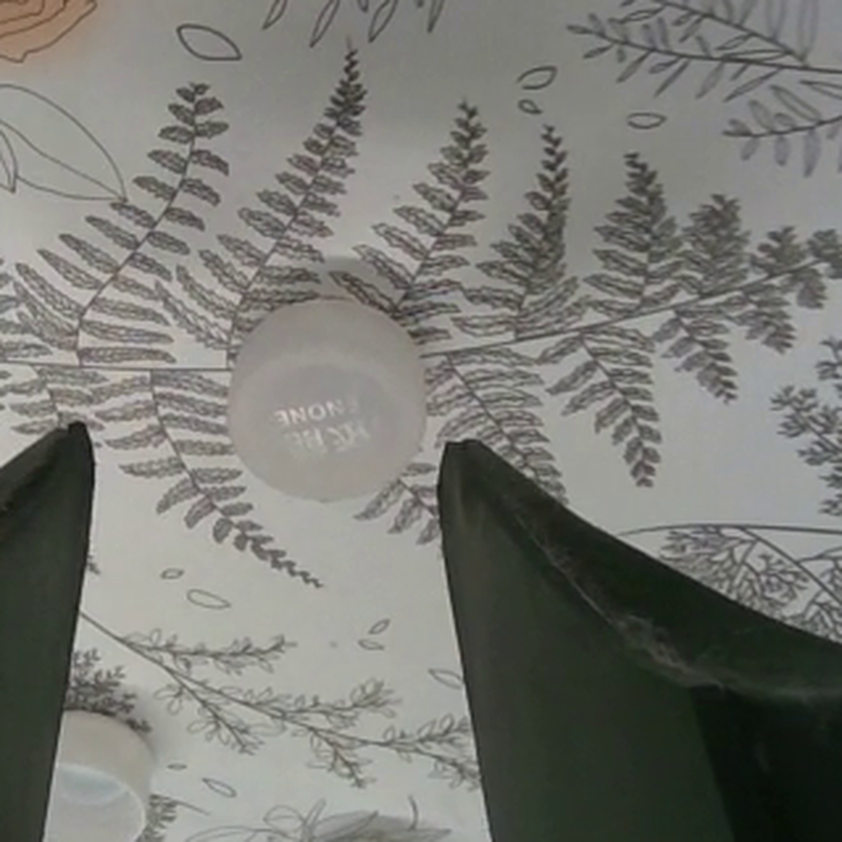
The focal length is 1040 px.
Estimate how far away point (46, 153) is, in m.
0.157
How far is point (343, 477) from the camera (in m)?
0.173
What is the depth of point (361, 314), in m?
0.165
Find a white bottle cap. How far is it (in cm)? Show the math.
Pixel: (327, 380)
Edge pixels: (230, 399), (422, 399)
Size in the image = 422 − 230 = 192 px
Actual size ≈ 3.1 cm
Depth = focal length × actual size ÷ size in the image = 1040 × 3.1 ÷ 192 = 16.8 cm
